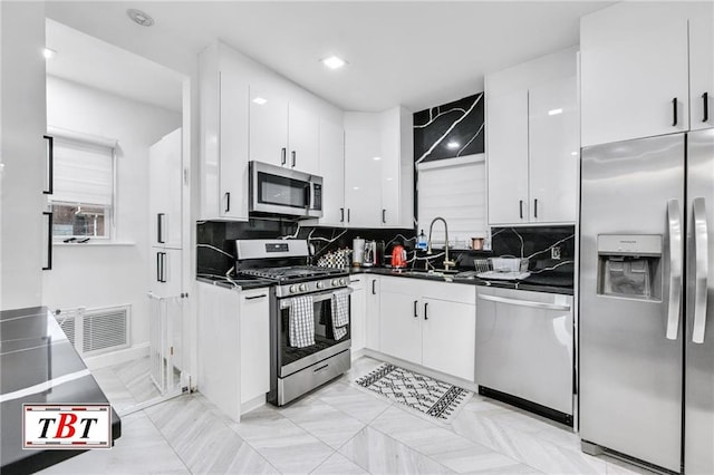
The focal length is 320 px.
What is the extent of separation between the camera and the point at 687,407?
1605 millimetres

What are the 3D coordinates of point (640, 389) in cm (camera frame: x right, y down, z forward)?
(151, 81, 172)

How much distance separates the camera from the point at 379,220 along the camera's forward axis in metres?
3.48

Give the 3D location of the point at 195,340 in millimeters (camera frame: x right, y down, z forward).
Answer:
(-1259, 806, 2529)

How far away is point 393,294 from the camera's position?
3002 mm

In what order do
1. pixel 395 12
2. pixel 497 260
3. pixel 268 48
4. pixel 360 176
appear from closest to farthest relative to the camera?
pixel 395 12, pixel 268 48, pixel 497 260, pixel 360 176

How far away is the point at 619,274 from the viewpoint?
5.98 feet

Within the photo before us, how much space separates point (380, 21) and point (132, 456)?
118 inches

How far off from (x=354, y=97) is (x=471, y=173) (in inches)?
54.6

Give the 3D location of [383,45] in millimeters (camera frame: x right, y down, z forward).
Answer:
(191, -1403, 2361)

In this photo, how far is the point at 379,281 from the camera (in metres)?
3.11

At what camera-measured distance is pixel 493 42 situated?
2.33 m

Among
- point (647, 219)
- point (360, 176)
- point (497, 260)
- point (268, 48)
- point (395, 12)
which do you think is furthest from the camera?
point (360, 176)

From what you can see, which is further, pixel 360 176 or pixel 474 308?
pixel 360 176

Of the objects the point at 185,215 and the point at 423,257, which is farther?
the point at 423,257

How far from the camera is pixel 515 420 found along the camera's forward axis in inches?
85.8

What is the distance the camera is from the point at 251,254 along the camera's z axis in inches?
111

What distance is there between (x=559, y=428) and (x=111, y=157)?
4.34 meters

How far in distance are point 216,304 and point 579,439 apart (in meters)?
2.50

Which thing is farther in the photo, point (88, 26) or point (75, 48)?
point (75, 48)

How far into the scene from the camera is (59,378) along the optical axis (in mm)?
589

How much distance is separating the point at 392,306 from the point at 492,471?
1.48 meters

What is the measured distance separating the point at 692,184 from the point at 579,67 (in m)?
0.92
